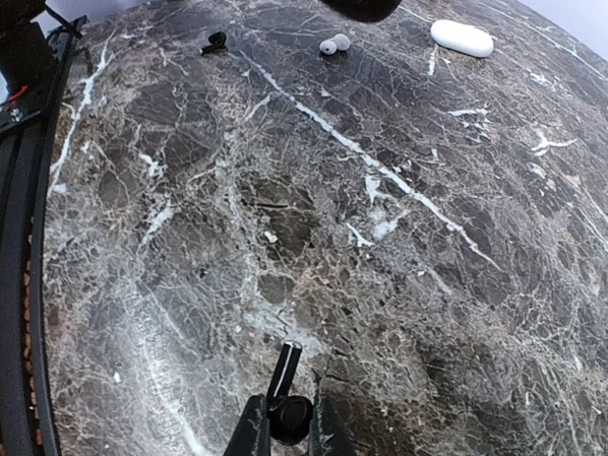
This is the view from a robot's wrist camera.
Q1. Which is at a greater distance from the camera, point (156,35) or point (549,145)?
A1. point (156,35)

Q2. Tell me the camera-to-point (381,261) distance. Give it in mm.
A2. 172 mm

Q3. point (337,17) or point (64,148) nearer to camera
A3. point (64,148)

